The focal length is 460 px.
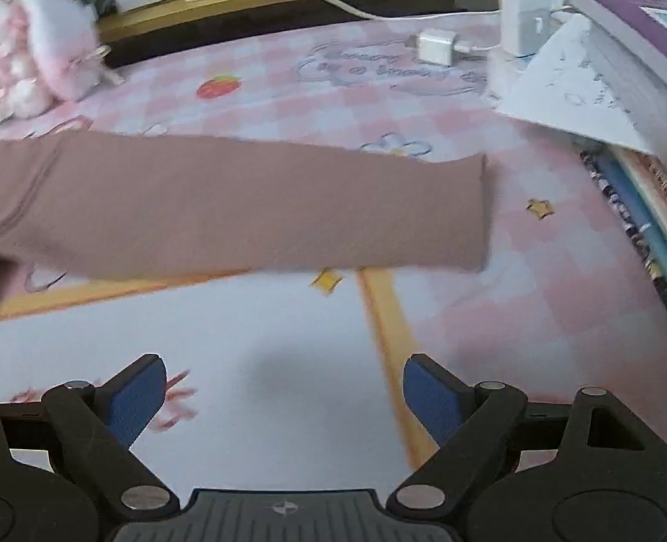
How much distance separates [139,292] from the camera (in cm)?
22.2

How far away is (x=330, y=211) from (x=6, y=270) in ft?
0.667

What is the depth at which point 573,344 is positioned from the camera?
184 millimetres

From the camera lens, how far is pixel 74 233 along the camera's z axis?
254 mm

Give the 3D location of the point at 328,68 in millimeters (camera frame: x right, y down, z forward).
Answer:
(-1, -167, 363)

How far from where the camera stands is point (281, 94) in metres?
0.339

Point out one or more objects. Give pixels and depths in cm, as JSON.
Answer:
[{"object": "pink checked cloth", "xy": [567, 284], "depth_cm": 20.4}]

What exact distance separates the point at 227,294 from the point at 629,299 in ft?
0.643

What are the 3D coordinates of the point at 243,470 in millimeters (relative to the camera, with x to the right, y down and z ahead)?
(-32, 75, 161)

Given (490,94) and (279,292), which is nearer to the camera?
(279,292)

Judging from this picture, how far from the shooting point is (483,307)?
0.659 feet

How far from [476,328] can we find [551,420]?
114 mm

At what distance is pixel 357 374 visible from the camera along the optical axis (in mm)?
185

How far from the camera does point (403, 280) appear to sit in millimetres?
215

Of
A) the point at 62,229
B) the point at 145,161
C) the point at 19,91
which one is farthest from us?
the point at 19,91

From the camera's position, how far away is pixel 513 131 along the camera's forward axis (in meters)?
0.286

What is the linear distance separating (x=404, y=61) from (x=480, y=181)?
170mm

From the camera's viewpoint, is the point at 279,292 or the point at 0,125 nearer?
the point at 279,292
